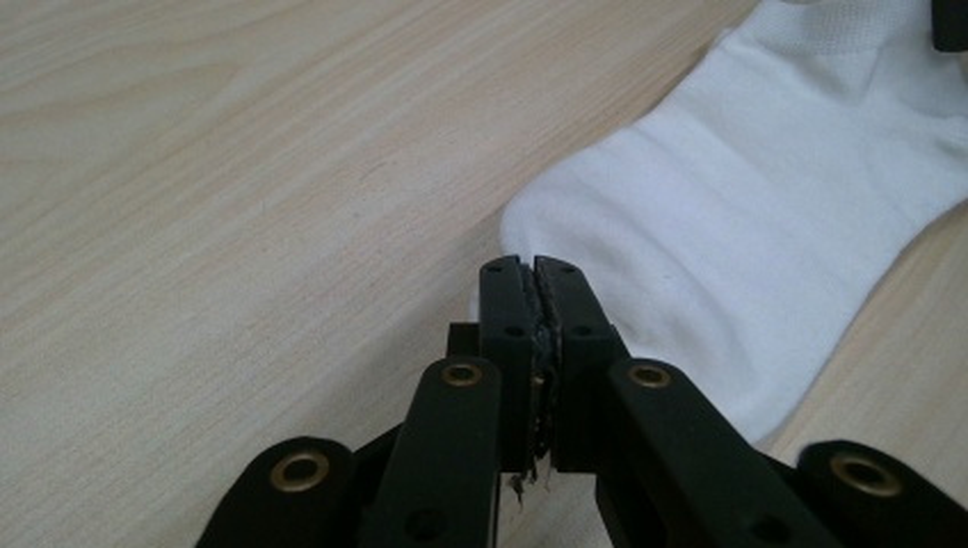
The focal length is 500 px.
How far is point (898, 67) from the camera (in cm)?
17.2
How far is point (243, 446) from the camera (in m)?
0.112
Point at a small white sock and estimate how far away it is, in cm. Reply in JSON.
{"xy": [733, 218], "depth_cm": 13.9}
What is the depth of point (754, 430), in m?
0.105
